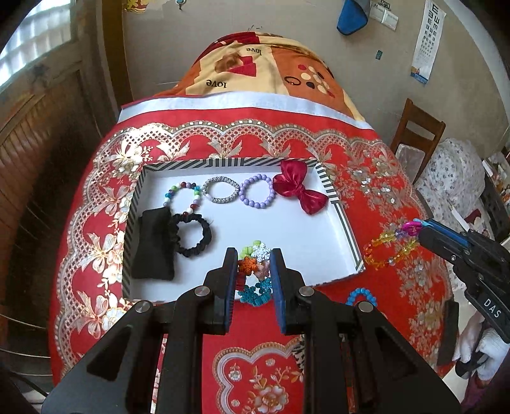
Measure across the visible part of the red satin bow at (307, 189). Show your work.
Real span: about 9.6 cm
Edges: (281, 171), (326, 202)
Apparent span = sqrt((326 - 281)^2 + (202 - 171)^2) = 55 px
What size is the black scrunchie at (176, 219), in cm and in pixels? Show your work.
Real span: about 6.0 cm
Edges: (168, 235), (211, 235)
Apparent span = 211 - 168 = 43 px
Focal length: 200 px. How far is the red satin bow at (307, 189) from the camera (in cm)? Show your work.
Distance = focal length * real span / apparent span = 200 * 9.6 / 55 = 34.9 cm
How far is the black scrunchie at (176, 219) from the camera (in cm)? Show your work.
Distance = focal length * real span / apparent span = 200 * 6.0 / 43 = 27.9 cm
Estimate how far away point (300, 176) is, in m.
0.34
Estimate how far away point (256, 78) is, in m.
0.43
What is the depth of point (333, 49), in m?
0.52
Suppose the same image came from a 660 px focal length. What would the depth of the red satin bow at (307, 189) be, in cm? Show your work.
Distance = focal length * real span / apparent span = 660 * 9.6 / 55 = 115.2 cm
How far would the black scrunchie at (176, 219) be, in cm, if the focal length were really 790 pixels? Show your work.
Distance = focal length * real span / apparent span = 790 * 6.0 / 43 = 110.2 cm
